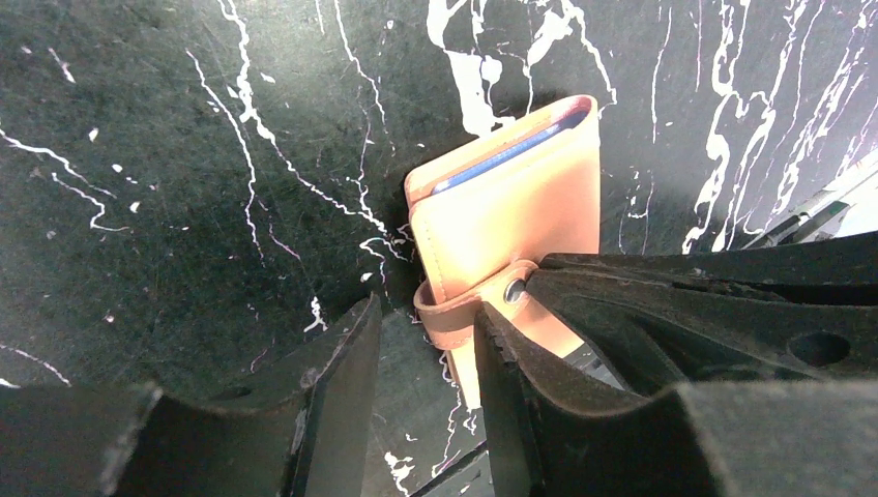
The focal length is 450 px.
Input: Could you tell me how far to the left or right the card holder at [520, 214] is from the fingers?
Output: 3.1 cm right.
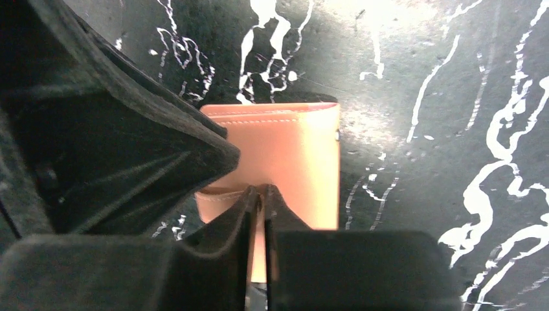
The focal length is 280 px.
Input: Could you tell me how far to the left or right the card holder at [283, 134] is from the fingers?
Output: 1.2 cm right.
